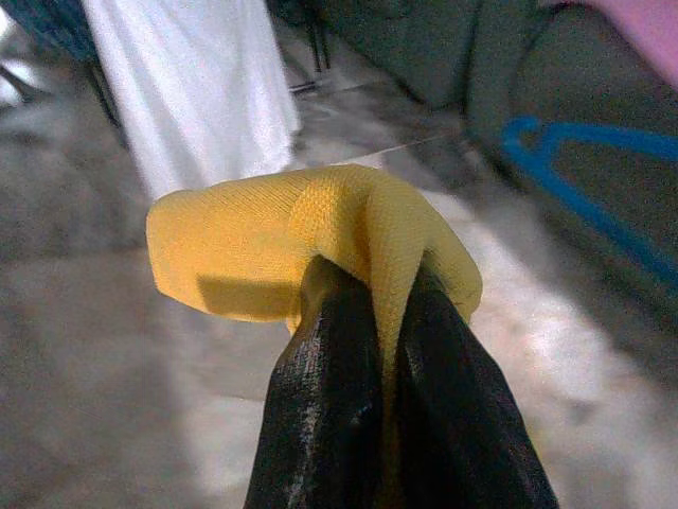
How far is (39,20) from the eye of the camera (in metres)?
0.531

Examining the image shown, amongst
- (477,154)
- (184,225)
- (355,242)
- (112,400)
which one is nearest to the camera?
(355,242)

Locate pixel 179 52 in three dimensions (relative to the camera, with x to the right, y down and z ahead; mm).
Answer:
(-229, -293, 603)

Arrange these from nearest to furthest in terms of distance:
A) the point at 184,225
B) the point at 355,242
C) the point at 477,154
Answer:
the point at 355,242 → the point at 184,225 → the point at 477,154

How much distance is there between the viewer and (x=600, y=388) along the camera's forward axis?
2.534 feet

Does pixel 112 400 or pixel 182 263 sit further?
pixel 112 400

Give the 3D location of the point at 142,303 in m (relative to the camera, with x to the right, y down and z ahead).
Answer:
(-0.399, 0.094, 0.859)

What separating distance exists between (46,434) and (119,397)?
146 millimetres

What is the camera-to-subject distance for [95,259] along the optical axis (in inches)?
35.66

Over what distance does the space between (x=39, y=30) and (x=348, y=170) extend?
66.2 cm

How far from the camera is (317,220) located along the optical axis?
0.078 m

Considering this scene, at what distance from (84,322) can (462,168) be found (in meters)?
0.900

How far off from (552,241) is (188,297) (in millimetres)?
936

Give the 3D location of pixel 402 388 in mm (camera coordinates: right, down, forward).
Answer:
(9, 19, 61)

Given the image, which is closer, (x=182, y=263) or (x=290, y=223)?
(x=290, y=223)

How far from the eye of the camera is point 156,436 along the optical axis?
76.9cm

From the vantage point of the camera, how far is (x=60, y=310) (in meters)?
0.855

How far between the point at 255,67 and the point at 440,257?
81.5 cm

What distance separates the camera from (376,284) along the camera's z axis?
6.7 centimetres

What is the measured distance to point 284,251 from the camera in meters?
0.094

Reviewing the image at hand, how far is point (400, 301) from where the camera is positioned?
65 millimetres

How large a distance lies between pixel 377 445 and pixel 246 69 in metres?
0.813

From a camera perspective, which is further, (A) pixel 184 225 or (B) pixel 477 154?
(B) pixel 477 154
